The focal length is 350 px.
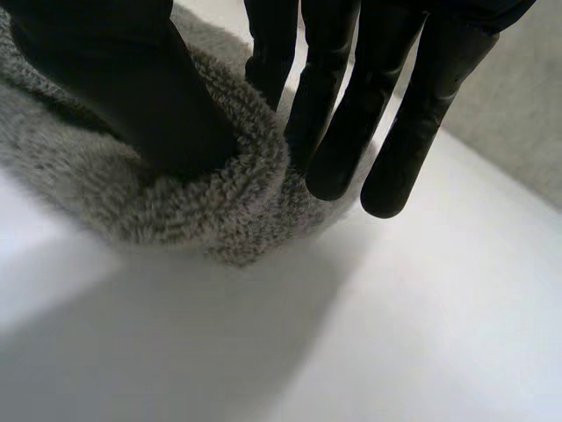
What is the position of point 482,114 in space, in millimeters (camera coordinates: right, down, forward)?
(353, -161, 591)

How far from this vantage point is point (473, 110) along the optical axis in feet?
1.954

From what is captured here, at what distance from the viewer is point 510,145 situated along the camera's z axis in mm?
585

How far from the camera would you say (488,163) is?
0.590 metres

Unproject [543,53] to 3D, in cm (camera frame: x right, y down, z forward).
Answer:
(40.4, -23.5, 52.0)

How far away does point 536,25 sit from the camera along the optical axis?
1.686ft

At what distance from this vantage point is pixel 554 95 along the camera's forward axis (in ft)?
1.742

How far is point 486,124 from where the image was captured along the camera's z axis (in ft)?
1.945

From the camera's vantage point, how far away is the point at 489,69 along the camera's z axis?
1.845 ft

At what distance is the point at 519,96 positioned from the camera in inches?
21.82

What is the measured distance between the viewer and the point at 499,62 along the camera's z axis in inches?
21.75

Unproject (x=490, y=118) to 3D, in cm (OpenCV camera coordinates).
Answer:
(36.3, -15.4, 58.7)
